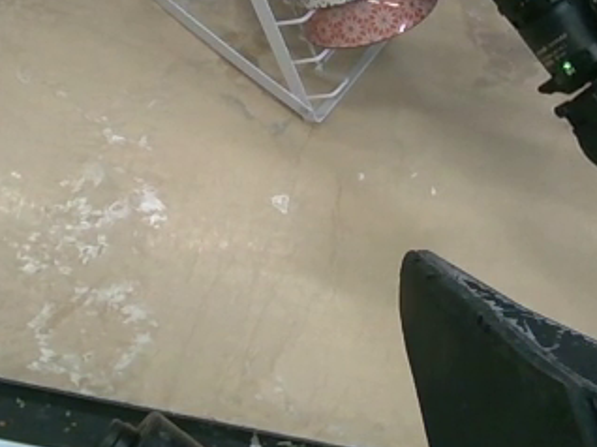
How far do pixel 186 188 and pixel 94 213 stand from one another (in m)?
0.08

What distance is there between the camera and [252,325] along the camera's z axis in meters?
0.56

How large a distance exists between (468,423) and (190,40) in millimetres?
568

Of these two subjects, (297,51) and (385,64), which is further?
(385,64)

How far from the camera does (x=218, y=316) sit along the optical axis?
0.56 meters

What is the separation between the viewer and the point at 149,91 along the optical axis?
0.60 metres

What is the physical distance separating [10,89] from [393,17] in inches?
12.12

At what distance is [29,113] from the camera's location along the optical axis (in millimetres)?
551

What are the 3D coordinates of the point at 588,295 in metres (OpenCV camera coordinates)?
(0.262, 0.064, 0.702)

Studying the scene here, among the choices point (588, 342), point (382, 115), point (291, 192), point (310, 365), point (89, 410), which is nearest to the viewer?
point (588, 342)

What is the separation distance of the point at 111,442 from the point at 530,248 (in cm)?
45.3

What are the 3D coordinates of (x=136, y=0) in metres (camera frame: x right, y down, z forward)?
(-0.145, -0.199, 0.627)

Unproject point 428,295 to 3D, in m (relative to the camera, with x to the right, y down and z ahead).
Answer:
(0.022, 0.012, 0.131)

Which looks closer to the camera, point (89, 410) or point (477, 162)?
point (89, 410)

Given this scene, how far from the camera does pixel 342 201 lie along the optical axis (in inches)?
25.01

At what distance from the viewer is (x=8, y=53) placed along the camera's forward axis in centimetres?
56.1

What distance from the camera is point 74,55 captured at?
0.58m

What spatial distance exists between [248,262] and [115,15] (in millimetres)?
245

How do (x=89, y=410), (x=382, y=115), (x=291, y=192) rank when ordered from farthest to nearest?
1. (x=382, y=115)
2. (x=291, y=192)
3. (x=89, y=410)

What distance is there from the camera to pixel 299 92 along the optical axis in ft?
2.05

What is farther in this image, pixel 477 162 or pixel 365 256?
pixel 477 162

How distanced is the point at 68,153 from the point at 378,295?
275 millimetres

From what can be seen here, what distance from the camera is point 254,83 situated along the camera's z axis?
0.64 meters
